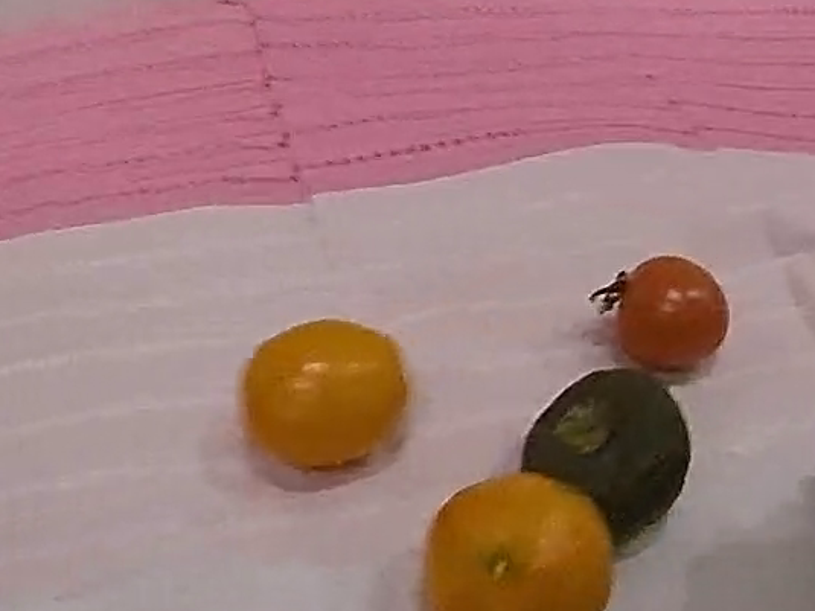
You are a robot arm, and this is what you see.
Which way would a fan aimed from the orange near 322,386 at the red tomato near 669,311 push the air, left or right as seen by the camera? Answer: right
Which way, rightward or leftward in the camera's view, must the orange near 322,386 be slid to knock into the red tomato near 669,311? Answer: rightward
